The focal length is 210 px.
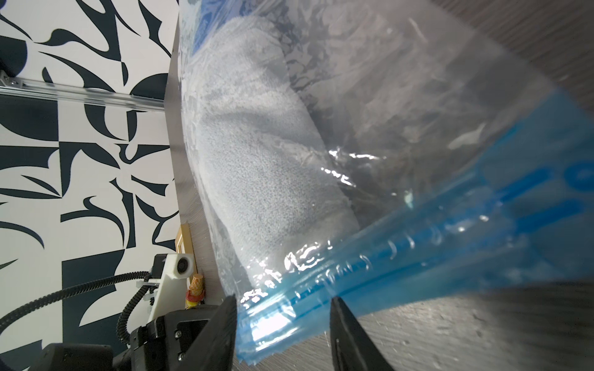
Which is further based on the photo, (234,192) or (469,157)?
(234,192)

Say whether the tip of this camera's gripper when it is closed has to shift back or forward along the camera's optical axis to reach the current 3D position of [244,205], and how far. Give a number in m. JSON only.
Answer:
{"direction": "forward", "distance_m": 0.044}

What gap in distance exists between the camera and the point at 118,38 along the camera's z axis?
547 mm

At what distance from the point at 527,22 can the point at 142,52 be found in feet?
2.575

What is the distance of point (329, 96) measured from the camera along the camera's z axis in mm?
145

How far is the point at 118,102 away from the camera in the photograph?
71.5cm

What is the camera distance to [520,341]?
0.274 feet

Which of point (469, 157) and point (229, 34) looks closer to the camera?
point (469, 157)

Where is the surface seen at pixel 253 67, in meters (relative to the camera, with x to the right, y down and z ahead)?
(-0.023, -0.079, 0.147)

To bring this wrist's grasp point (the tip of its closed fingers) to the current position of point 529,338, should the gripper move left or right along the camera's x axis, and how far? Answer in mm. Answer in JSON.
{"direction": "right", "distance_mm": 90}

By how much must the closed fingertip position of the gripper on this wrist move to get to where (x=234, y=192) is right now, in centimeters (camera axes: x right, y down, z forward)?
(-4.0, -4.8, 4.7)

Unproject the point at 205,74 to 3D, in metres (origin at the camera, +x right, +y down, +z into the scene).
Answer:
(-0.062, -0.081, 0.160)

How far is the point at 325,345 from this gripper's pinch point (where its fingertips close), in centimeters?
11.6

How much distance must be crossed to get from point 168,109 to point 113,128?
0.194 metres

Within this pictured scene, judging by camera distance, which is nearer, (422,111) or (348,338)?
(348,338)

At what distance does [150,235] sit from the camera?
686mm

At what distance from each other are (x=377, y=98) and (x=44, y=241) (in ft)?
2.742

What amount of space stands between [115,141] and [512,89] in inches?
35.83

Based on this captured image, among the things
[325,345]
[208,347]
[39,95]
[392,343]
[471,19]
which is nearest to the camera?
[208,347]

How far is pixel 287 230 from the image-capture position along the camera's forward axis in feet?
0.417

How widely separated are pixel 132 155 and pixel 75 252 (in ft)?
1.025

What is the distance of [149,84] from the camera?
706 mm

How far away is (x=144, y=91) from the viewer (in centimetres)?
72.7

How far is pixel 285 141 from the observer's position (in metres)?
0.135

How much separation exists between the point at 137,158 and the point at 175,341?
680 mm

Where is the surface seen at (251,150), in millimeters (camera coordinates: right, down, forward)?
(-23, -22, 136)

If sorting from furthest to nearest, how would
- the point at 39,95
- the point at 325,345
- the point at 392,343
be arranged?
the point at 39,95
the point at 325,345
the point at 392,343
